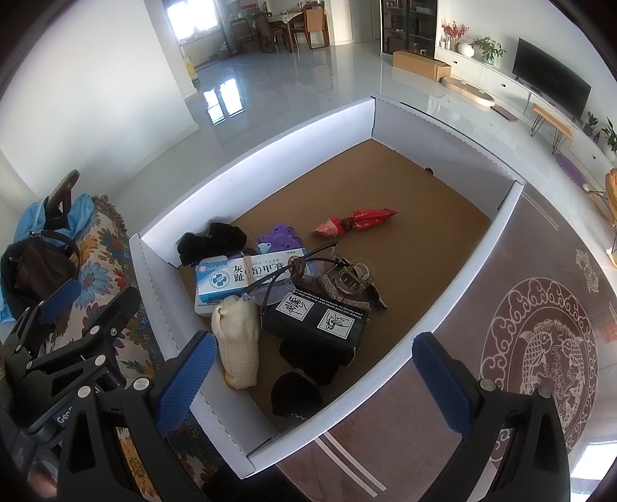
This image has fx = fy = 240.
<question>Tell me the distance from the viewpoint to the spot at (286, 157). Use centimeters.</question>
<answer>34.8</answer>
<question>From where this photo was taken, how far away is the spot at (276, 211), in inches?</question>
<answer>14.5</answer>
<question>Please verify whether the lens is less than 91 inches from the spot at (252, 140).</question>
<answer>yep</answer>
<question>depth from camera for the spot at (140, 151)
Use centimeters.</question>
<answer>138.9</answer>
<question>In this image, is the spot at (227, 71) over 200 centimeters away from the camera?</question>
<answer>yep</answer>
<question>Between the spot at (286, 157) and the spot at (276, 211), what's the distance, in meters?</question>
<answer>0.089</answer>
